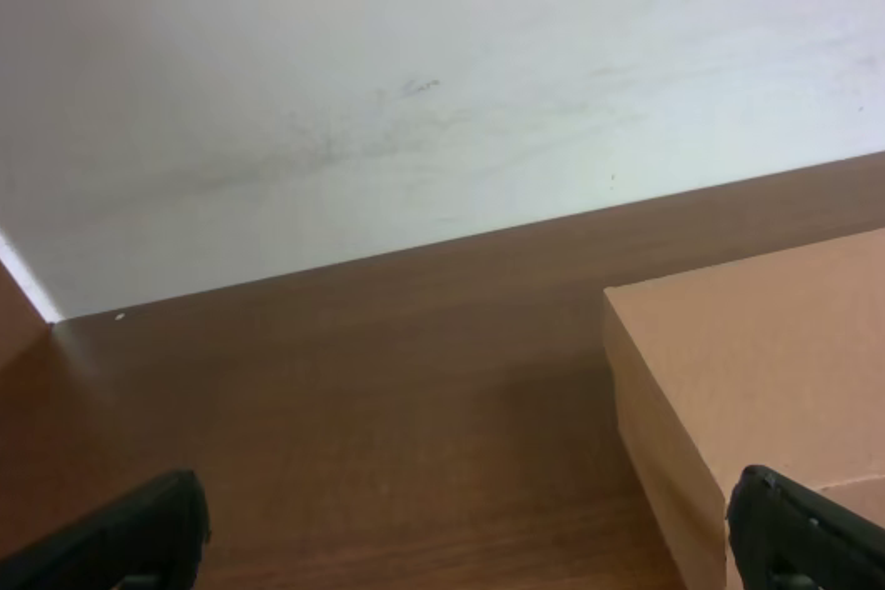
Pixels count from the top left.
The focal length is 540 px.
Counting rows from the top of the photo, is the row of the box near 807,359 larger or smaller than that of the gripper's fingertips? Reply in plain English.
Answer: The row number is smaller for the box near 807,359.
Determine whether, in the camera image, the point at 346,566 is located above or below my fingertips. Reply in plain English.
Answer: The point at 346,566 appears below the fingertips in the camera image.
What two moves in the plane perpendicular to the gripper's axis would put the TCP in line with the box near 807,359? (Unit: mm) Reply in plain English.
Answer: The alignment correction needed for the box near 807,359 in gripper coordinates is 133 mm right and 42 mm down.
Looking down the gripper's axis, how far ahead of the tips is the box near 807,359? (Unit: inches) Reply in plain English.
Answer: Depth-wise, along the approach, the box near 807,359 lies in front of the fingers by 4.4 in.
